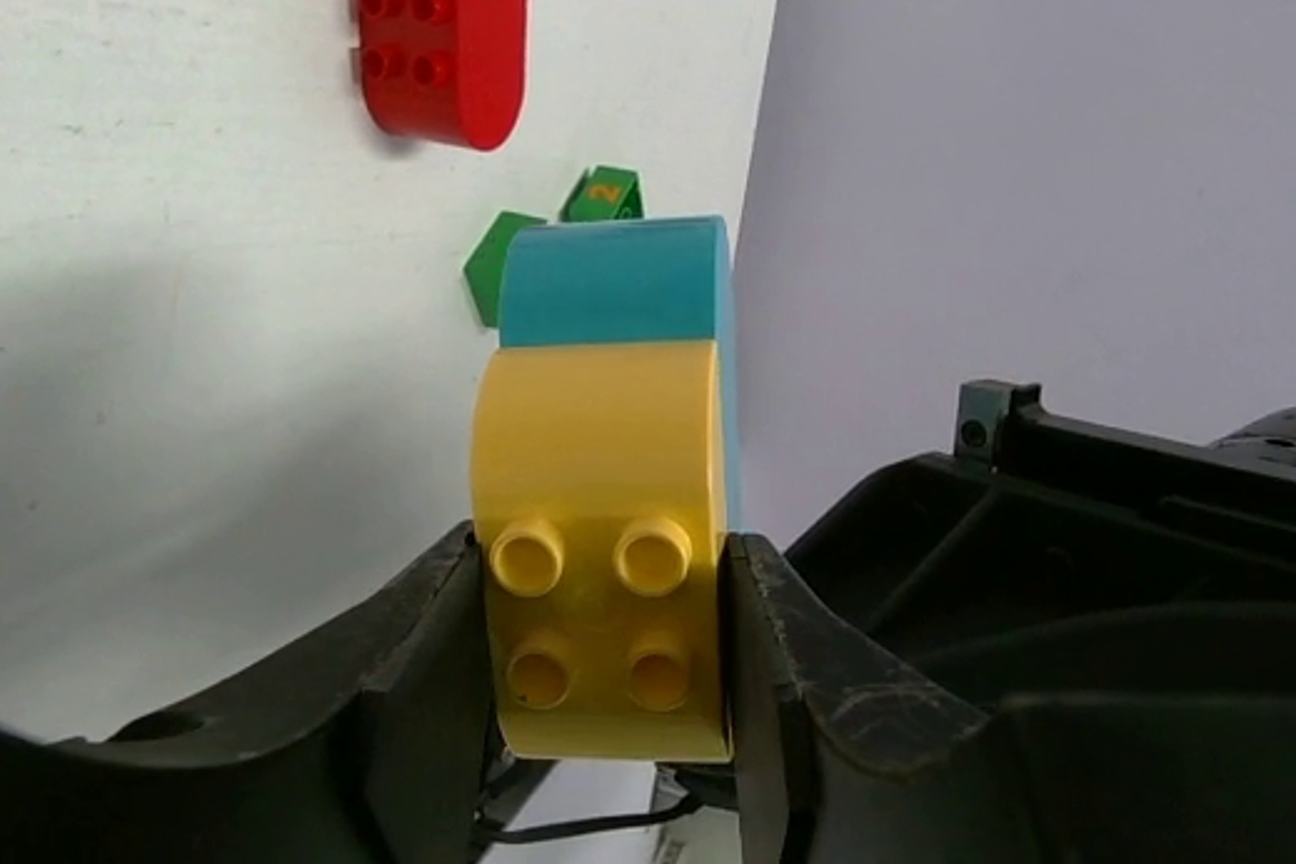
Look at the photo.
Express, in the camera's frame, the shift needed to bring the yellow block located at 598,438 to the location of the blue block located at 643,278: left/right, up/down, forward/back. Use centimeters. A rough figure will do.
Right by 1 cm, up by 2 cm and forward by 1 cm
Estimate the width of the yellow block located at 598,438: is it below 2 cm? Reply YES or NO.
NO
